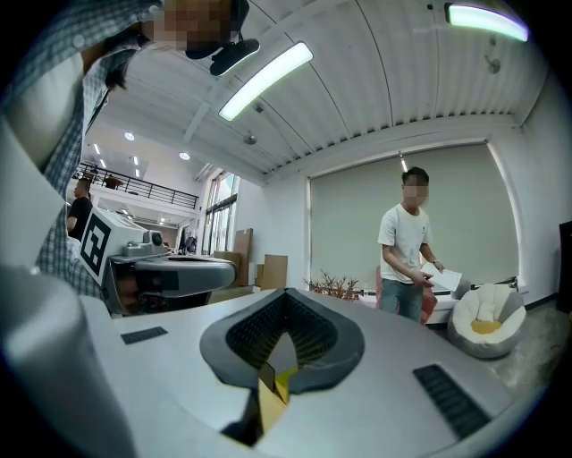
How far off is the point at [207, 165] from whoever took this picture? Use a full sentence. Measured from the camera, the point at [207, 165] is 20.1 ft away.
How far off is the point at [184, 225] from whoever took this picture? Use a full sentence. Measured from the camera, the point at [184, 225] is 23.3 ft away.
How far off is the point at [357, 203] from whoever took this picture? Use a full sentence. Measured from the camera, the point at [357, 203] is 6.9 ft away.
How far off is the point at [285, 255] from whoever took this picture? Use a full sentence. Measured from the camera, the point at [285, 255] is 8.6 ft away.
